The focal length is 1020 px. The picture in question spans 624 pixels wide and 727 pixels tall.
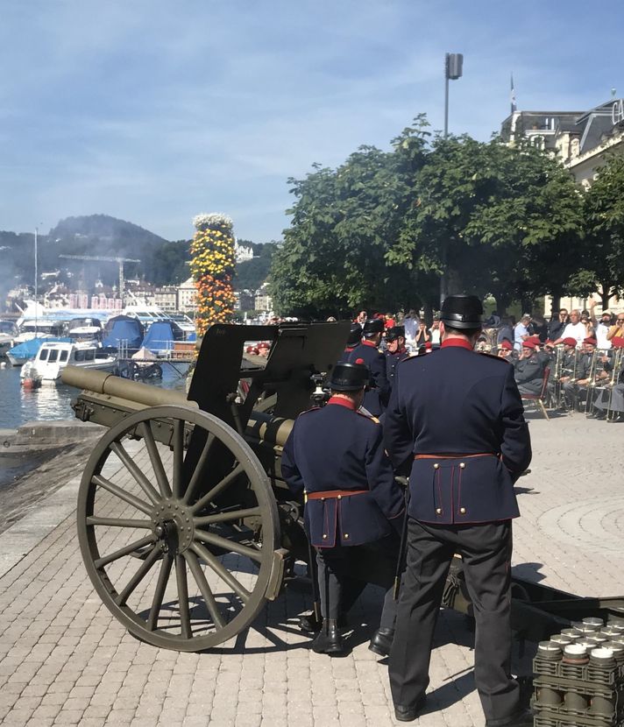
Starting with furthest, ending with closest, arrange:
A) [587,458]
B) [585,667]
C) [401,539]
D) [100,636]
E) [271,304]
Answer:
1. [271,304]
2. [587,458]
3. [100,636]
4. [401,539]
5. [585,667]

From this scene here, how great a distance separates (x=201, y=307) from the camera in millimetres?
21359

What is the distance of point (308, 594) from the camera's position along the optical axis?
22.8 ft

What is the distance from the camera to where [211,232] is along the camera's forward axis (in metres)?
21.0

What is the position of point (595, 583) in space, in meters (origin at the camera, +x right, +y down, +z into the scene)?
(1.95, 1.51, 7.02)

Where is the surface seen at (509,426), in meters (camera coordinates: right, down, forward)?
(0.89, 0.28, 4.62)

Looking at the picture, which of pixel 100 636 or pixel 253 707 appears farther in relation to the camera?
pixel 100 636

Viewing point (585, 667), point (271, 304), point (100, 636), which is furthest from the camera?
point (271, 304)

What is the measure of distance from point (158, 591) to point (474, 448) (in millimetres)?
2078

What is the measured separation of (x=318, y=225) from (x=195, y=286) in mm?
9615

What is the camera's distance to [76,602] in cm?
676

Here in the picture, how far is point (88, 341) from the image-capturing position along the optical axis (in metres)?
65.6

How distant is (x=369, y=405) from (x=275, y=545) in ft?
19.7

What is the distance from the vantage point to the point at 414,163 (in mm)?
29438

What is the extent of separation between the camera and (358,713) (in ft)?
16.0

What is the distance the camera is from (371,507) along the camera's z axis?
18.2 feet

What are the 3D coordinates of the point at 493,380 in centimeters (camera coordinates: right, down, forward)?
(82, 8, 461)

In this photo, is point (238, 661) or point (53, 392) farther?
point (53, 392)

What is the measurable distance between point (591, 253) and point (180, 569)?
30.0m

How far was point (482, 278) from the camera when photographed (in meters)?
31.2

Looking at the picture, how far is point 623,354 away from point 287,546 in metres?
12.1

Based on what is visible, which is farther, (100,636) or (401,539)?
(100,636)

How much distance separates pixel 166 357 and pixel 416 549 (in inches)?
1991
